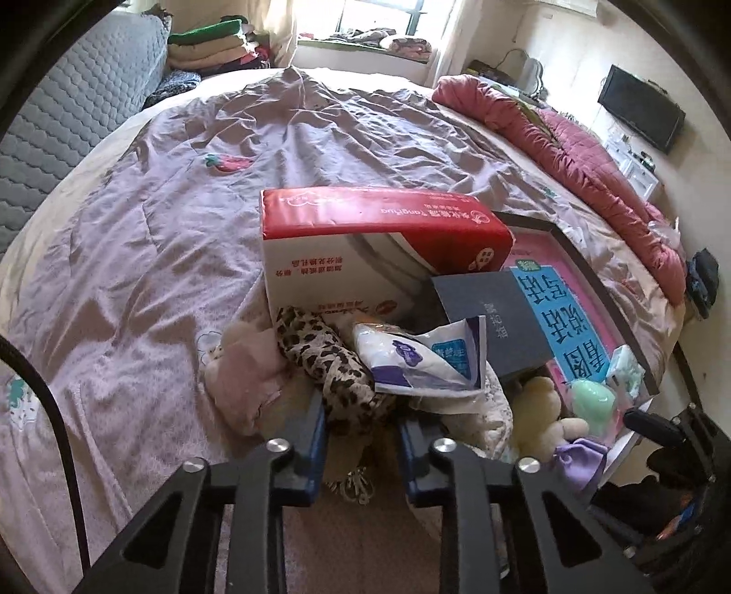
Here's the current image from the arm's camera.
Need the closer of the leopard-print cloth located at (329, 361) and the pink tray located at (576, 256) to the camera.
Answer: the leopard-print cloth
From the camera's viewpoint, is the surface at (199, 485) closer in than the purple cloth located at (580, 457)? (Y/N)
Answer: Y
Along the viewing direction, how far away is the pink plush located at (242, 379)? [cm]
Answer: approx. 12.9 cm
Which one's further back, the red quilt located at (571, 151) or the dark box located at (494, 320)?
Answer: the red quilt
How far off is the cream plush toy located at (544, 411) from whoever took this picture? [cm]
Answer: approx. 15.0 cm
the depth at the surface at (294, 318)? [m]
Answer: approx. 0.136 m
